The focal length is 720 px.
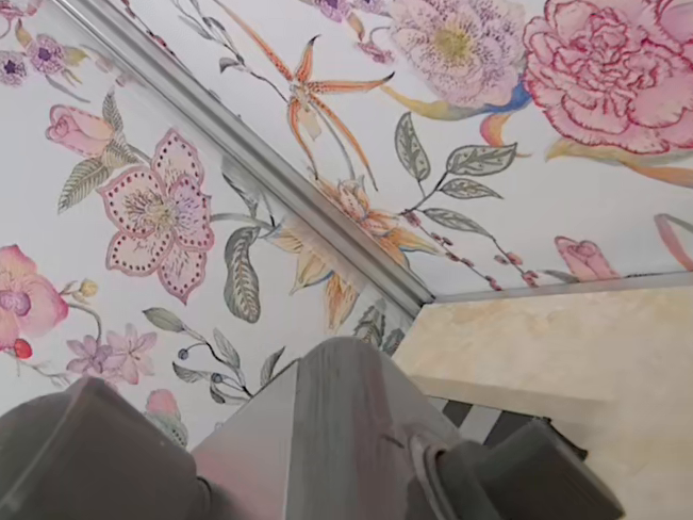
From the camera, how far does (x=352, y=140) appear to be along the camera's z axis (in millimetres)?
674

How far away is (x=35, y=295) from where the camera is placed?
2.462 ft

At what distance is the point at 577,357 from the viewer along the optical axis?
590mm

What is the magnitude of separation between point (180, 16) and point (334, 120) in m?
0.17

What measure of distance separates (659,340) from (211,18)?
0.44 meters

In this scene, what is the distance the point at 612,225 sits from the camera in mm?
570

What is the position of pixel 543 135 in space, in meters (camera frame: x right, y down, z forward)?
(0.131, -0.078, 0.536)

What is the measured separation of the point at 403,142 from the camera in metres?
0.64

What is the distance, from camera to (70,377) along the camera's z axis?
757mm

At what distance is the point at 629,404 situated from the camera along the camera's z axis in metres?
0.51

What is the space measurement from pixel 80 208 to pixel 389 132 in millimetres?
367

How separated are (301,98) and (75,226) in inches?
11.88

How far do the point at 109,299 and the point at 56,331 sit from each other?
0.07 meters

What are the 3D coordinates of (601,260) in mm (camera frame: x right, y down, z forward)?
(196, 4, 610)

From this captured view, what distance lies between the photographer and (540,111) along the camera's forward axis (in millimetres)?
518

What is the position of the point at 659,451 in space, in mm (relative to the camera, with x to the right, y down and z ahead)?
(186, 111, 464)

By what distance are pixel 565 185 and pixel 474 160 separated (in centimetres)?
7.3

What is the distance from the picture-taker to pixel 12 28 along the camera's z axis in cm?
77.1
